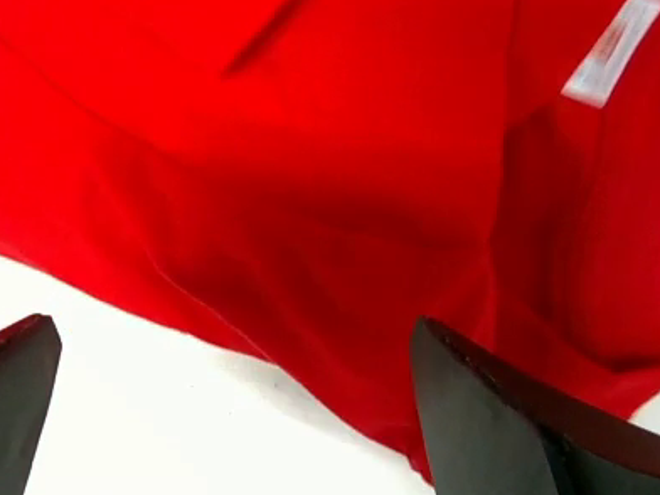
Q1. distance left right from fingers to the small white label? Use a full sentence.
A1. In the left-right direction, the small white label is displaced from the claw by 0.084 metres to the right.

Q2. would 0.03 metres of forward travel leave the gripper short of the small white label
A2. yep

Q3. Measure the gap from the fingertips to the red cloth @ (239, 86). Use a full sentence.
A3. The straight-line distance between the gripper tips and the red cloth is 0.070 metres.

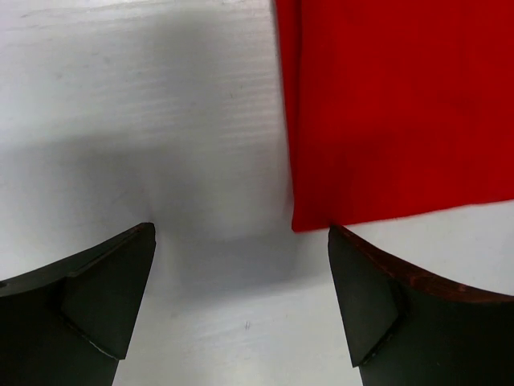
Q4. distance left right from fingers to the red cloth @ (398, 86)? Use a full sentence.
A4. In the left-right direction, the red cloth is displaced from the claw by 0.069 metres to the right.

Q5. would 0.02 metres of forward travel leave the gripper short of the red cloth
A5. yep

